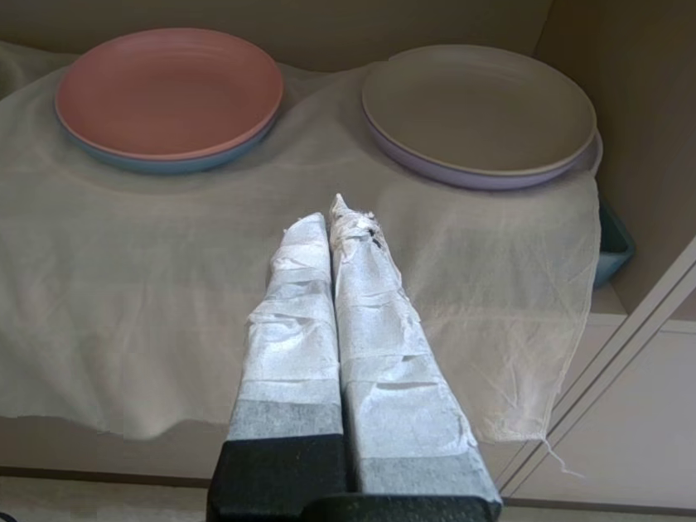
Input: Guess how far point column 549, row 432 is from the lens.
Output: 611 mm
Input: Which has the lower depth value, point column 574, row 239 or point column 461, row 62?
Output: point column 574, row 239
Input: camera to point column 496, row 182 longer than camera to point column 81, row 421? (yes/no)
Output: no
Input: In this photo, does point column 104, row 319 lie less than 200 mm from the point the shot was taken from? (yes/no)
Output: no
